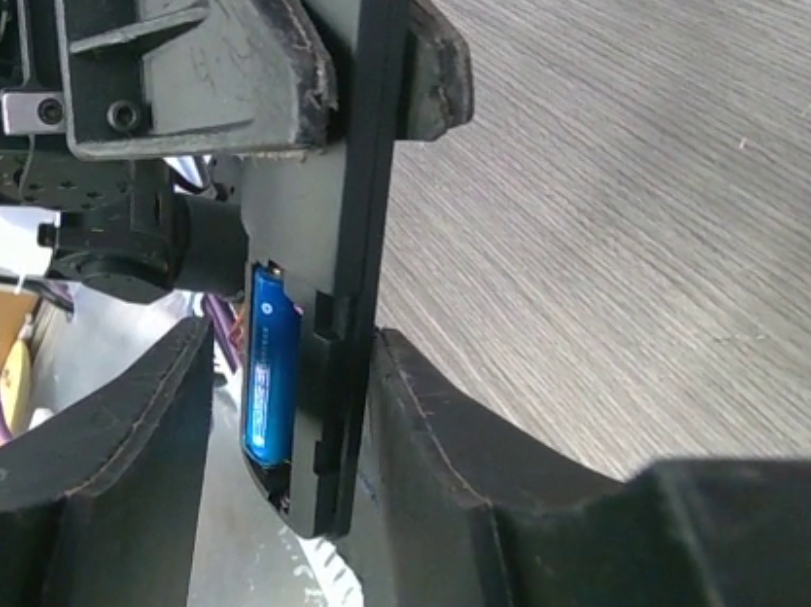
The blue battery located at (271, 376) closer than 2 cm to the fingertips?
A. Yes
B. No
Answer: A
